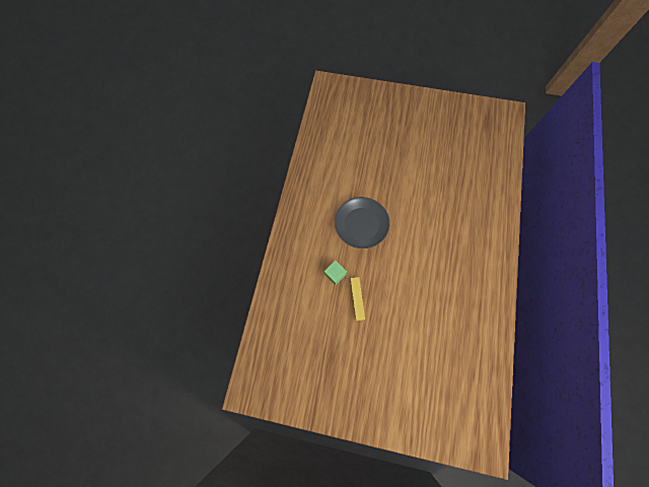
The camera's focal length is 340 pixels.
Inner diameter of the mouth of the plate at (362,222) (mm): 154
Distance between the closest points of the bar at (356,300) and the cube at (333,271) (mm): 18
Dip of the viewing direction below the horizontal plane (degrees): 72
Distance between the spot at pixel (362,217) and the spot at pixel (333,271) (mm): 196
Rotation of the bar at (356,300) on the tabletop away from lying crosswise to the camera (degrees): 84
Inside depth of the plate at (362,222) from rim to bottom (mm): 14
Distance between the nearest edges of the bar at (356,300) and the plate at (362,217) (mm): 83
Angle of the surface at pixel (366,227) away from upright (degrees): 90
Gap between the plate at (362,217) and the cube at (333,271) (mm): 63
